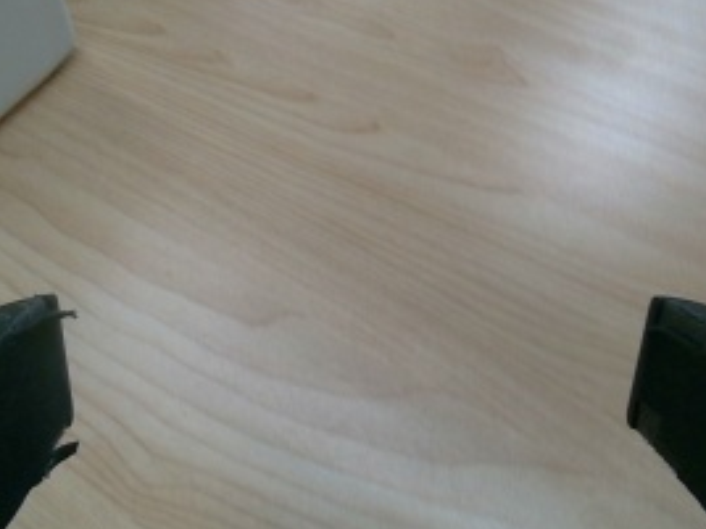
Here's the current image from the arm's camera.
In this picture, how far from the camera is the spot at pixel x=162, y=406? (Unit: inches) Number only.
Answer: 7.1
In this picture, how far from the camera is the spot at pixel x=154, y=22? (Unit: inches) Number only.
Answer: 10.7
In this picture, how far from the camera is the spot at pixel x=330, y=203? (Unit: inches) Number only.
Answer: 9.0
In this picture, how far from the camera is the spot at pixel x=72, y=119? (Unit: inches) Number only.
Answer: 9.3
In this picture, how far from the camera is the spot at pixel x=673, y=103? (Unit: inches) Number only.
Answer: 10.9
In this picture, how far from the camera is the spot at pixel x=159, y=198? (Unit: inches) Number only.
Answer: 8.7
